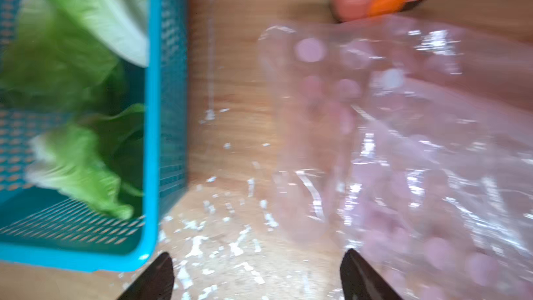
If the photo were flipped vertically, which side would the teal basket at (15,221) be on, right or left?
left
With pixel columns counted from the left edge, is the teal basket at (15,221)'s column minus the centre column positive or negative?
negative
